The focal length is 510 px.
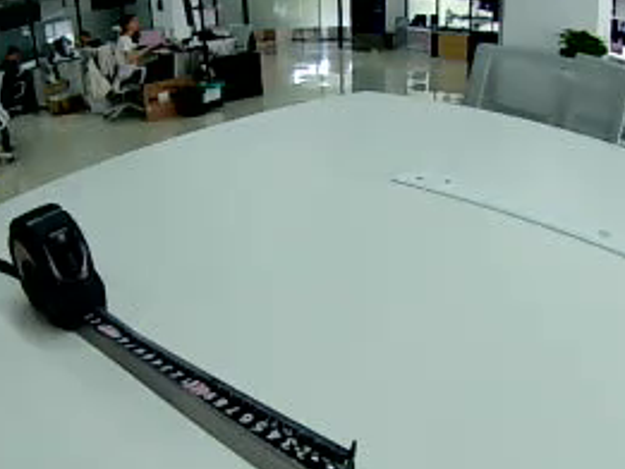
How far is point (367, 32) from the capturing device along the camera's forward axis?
20.301 feet

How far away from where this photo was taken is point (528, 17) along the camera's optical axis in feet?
15.315

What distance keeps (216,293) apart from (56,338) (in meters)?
0.130

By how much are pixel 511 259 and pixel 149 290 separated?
0.317 meters

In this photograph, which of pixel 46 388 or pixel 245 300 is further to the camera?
pixel 245 300

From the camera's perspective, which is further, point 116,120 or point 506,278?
point 116,120

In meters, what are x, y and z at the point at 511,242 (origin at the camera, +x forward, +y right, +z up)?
(0.474, 0.194, -0.001)

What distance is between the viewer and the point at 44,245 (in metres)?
0.332

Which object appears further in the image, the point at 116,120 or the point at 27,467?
the point at 116,120

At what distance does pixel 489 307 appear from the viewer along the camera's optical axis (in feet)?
1.207

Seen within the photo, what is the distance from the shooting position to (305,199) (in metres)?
0.567

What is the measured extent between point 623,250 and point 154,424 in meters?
0.489

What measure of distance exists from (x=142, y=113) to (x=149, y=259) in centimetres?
512.8

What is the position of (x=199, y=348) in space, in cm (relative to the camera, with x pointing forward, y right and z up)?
(32.6, -7.5, -7.5)

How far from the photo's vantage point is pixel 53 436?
0.250 meters

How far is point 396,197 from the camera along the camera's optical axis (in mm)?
576

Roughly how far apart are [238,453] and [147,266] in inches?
9.36

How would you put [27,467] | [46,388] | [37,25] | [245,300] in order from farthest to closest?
[37,25] > [245,300] > [46,388] > [27,467]

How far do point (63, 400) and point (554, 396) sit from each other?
0.310 metres

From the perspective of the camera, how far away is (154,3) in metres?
6.036

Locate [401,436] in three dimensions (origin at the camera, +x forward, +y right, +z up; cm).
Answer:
(25.3, 4.9, -10.6)

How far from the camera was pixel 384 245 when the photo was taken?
46.1 cm

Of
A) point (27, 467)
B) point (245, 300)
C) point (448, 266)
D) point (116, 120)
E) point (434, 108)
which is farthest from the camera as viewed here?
point (116, 120)
